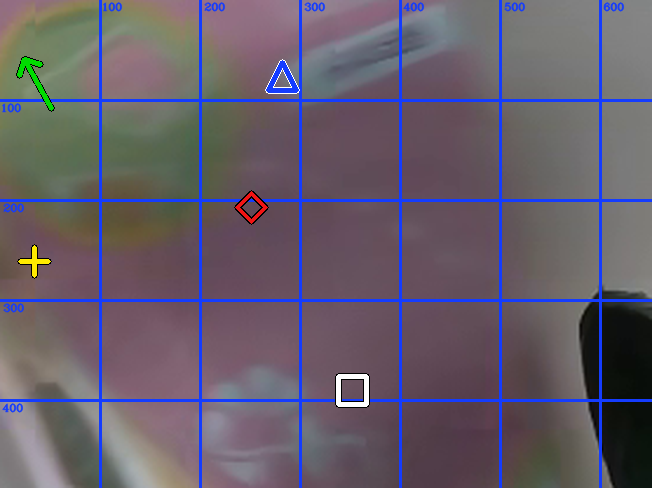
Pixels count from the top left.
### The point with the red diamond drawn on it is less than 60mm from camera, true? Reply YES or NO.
NO

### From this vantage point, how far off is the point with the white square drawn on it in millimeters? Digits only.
91

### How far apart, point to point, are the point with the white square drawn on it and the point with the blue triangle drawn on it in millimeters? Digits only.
31

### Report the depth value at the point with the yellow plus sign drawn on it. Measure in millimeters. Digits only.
83

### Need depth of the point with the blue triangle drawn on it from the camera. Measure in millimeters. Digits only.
86

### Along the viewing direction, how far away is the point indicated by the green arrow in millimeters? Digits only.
79

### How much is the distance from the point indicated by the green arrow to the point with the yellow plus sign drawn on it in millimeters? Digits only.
19

